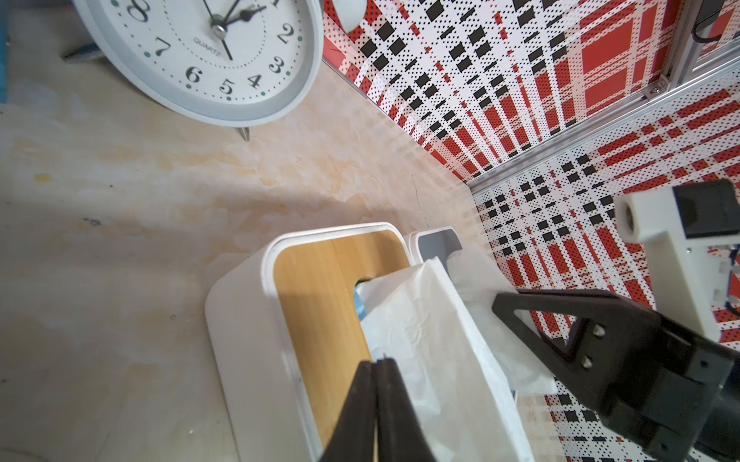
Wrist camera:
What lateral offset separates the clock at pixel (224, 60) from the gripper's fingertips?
Close to 8.3cm to the left.
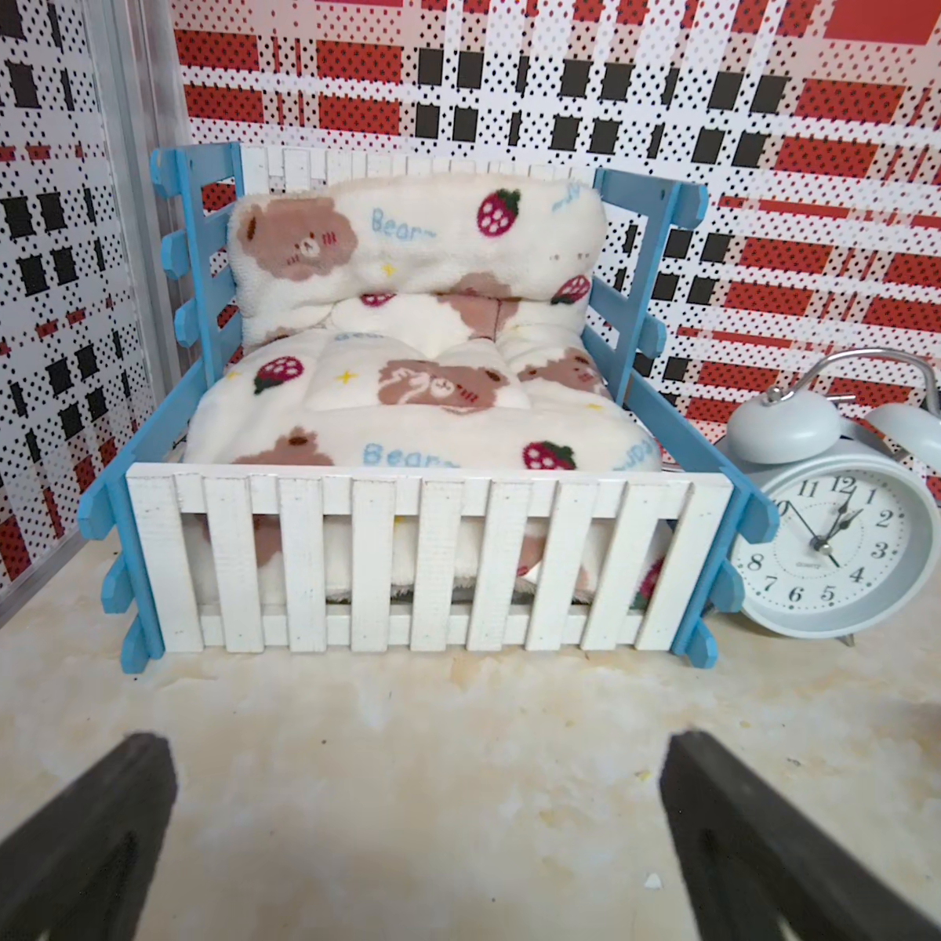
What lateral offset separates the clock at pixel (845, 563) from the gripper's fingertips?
Close to 23.6cm to the right.
